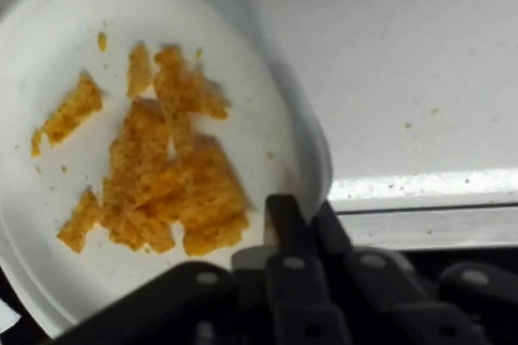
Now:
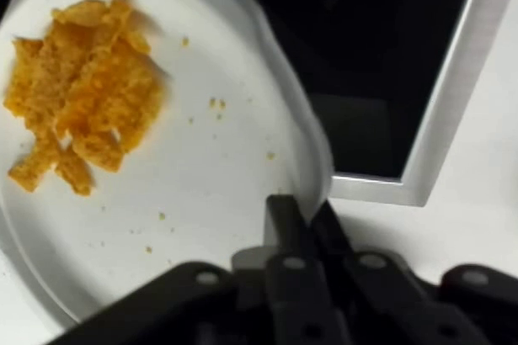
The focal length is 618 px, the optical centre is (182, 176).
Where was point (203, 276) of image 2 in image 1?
on the gripper
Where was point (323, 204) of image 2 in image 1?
on the gripper
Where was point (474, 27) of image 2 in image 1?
out of view
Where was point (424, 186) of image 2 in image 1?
out of view
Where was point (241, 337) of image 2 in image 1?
on the gripper
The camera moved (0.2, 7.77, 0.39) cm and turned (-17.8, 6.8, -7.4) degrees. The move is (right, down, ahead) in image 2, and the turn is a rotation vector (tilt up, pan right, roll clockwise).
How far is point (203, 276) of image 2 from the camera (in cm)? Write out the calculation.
Same point in image 1: it moves with the camera, so can't triangulate
Depth by eye ≈ 11.9 cm
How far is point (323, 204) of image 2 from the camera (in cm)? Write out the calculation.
Same point in image 1: it moves with the camera, so can't triangulate
Depth by eye ≈ 16.1 cm
